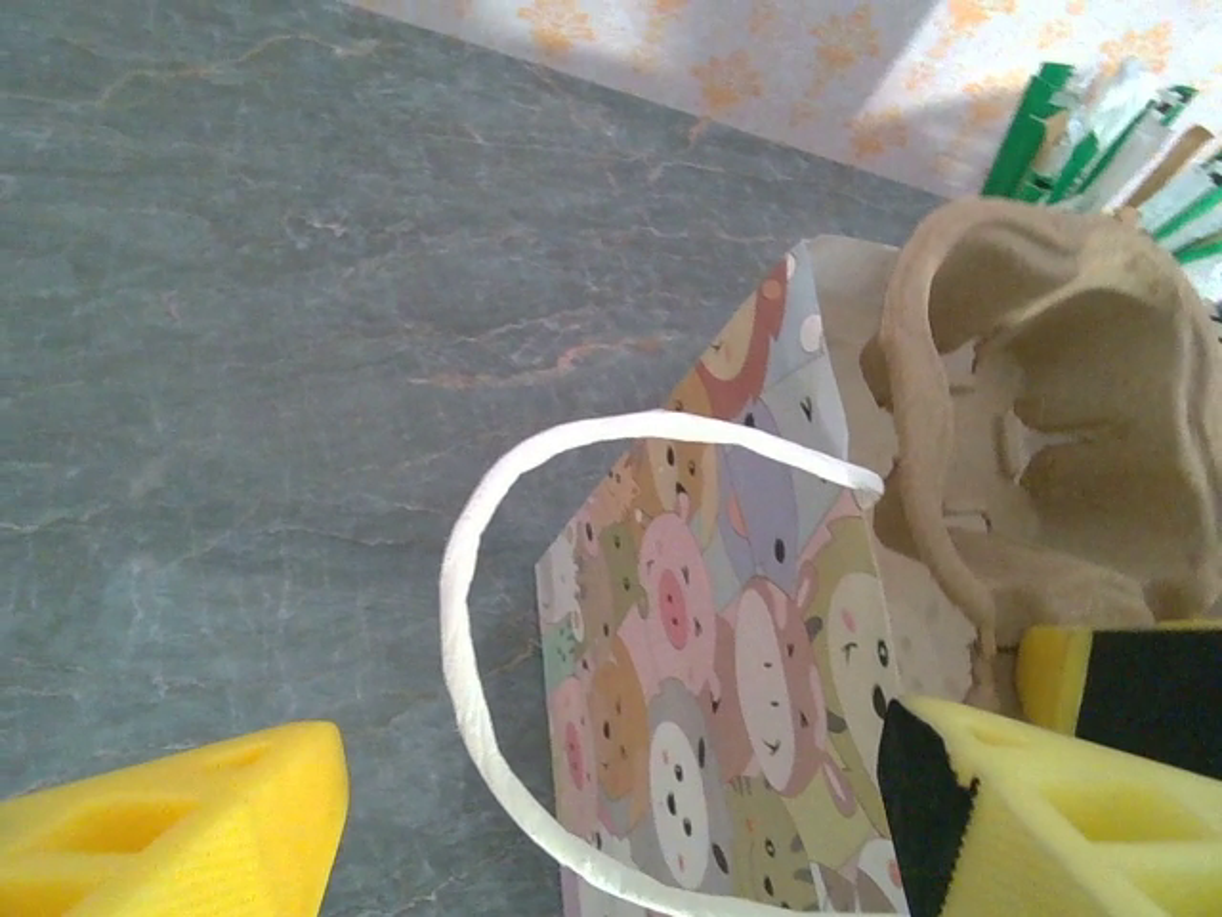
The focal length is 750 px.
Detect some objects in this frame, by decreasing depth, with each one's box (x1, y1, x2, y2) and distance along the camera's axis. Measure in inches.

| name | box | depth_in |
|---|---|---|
| green and white packet | [1155, 201, 1222, 254] | 15.3 |
| green and white packet | [1176, 233, 1222, 323] | 14.5 |
| green and white packet | [981, 63, 1075, 197] | 14.3 |
| cartoon animal paper bag | [537, 245, 907, 913] | 8.5 |
| yellow and black sponge | [1016, 619, 1222, 779] | 4.8 |

